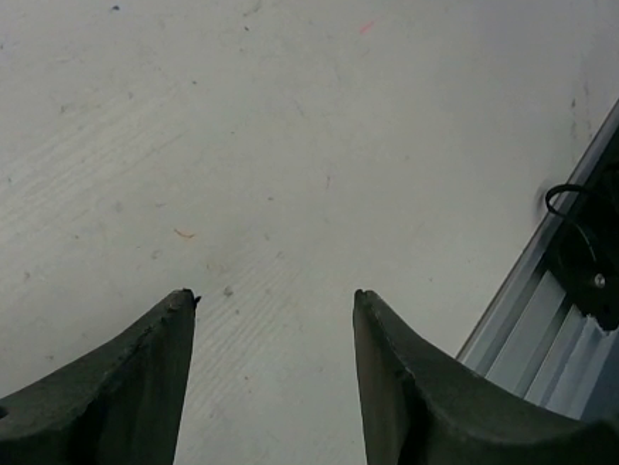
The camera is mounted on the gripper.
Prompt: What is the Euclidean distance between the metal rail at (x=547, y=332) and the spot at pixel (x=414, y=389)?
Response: 294 millimetres

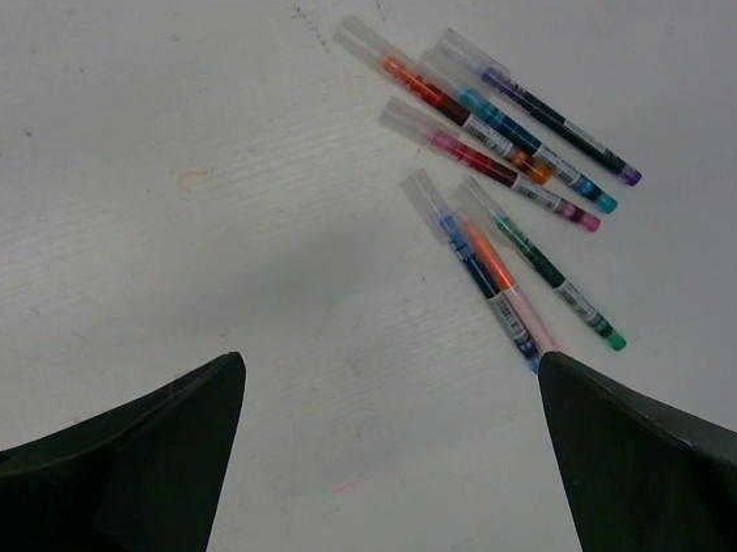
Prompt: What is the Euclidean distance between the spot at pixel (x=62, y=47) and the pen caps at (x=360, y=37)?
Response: 152 millimetres

